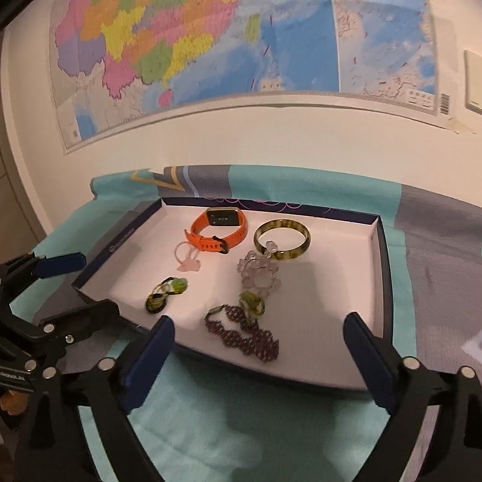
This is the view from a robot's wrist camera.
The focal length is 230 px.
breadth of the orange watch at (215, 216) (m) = 0.07
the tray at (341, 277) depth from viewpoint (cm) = 20
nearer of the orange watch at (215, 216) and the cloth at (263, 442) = cloth
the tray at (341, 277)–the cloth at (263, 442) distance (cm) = 16
